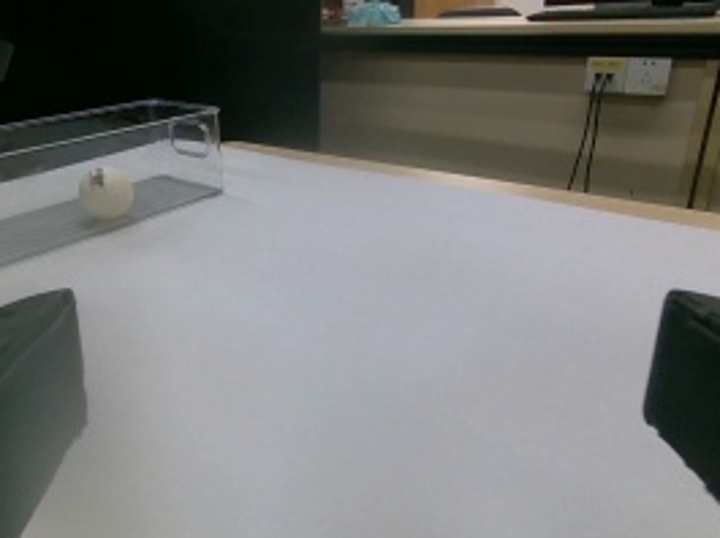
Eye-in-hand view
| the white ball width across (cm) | 4 |
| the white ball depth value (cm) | 42 |
